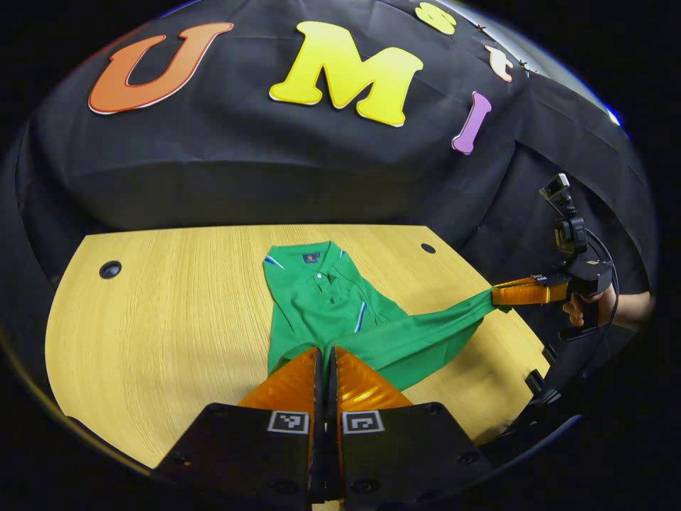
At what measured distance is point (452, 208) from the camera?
0.729 m

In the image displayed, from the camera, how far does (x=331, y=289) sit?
1.337ft

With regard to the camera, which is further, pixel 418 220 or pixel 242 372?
pixel 418 220

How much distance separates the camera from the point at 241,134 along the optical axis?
32.4 centimetres

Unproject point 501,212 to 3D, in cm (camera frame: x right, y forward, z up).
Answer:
(64.8, 73.2, 19.7)

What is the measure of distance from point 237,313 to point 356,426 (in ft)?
1.018

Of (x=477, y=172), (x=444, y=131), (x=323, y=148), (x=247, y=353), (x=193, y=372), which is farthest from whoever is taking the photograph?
(x=477, y=172)

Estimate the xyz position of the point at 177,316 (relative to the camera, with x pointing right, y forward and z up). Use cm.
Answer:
(-25.0, 27.3, -10.7)

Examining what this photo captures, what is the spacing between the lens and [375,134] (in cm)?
43.2

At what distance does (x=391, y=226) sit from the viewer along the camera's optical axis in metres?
0.686

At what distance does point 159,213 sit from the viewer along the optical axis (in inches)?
13.57

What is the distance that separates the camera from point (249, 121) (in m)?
0.312

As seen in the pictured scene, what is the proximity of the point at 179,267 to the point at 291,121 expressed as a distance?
375 millimetres

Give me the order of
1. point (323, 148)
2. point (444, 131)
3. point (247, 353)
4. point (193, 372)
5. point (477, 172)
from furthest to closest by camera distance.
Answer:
1. point (477, 172)
2. point (444, 131)
3. point (323, 148)
4. point (247, 353)
5. point (193, 372)

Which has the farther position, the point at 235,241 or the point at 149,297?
the point at 235,241

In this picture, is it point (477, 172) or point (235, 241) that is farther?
point (477, 172)

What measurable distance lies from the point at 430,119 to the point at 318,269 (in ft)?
1.663

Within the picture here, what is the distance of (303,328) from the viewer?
328 mm

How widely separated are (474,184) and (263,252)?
2.409ft

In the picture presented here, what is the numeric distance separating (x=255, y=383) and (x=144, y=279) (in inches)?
11.35

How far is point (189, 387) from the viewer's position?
0.637 feet

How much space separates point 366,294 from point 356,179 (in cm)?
29.6

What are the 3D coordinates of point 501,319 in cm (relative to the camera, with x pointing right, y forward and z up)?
(42.0, 45.6, -18.4)
